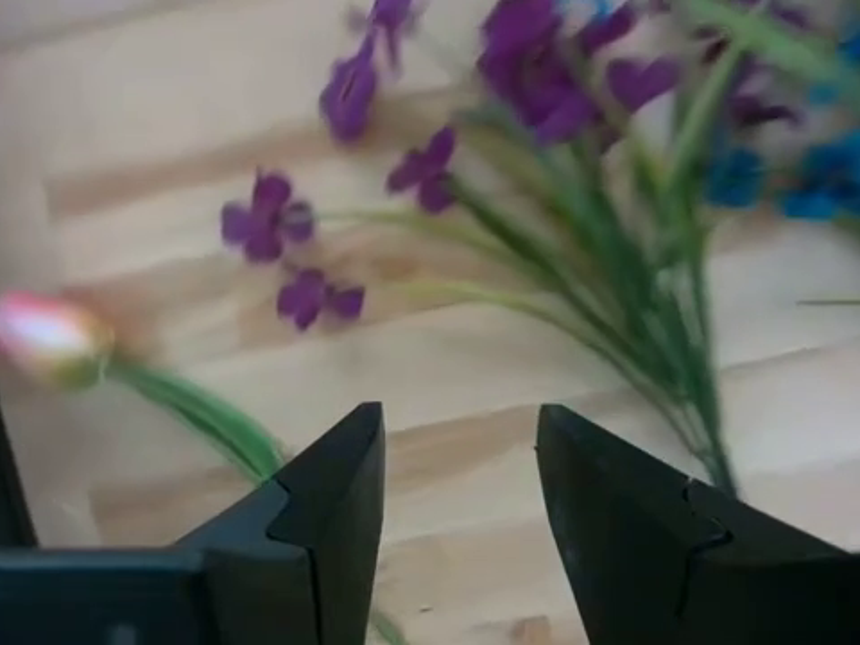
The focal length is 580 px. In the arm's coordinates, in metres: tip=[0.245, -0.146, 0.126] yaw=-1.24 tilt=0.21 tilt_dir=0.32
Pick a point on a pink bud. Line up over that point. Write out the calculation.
Pink bud: pixel (45, 335)
Spot straight below the gripper: (432, 321)
Gap right in the picture ~ -0.160 m
Gap up in the picture ~ -0.002 m
Picture right, in the arm's axes = (cos(yaw), sin(yaw)) = (cos(-1.24), sin(-1.24)) = (0.325, -0.946)
Picture up, in the arm's axes = (-sin(yaw), cos(yaw)) = (0.946, 0.325)
Move = gap right * picture right + gap up * picture up = -0.160 * (0.325, -0.946) + (-0.002) * (0.946, 0.325) = (-0.054, 0.151) m
Goal = tip + move = (0.245, -0.146) + (-0.054, 0.151) = (0.191, 0.005) m
Length of the move = sqrt((-0.054)**2 + 0.151**2) = 0.160 m
Already lined up (within 0.02 m)? 0.160 >= 0.02, so no
